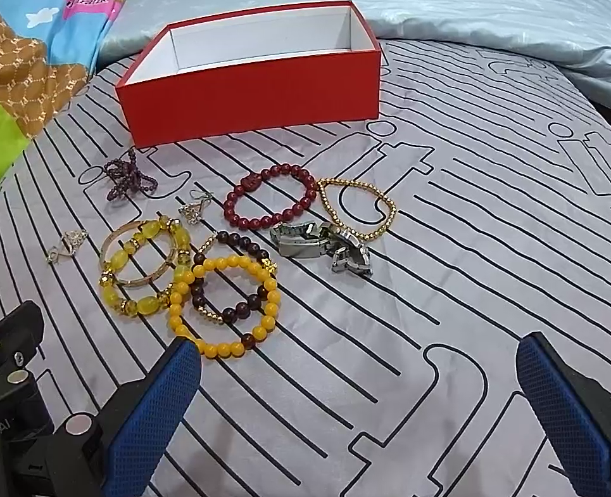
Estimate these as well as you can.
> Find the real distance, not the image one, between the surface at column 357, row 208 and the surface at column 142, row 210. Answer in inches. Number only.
6.4
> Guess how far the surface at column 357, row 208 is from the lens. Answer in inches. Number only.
10.4
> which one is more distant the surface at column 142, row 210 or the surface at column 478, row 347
surface at column 142, row 210
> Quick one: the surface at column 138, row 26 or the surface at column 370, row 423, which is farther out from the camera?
surface at column 138, row 26
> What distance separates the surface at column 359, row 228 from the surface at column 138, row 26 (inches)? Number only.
20.3
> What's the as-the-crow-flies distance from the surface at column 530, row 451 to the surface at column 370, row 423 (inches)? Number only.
3.2
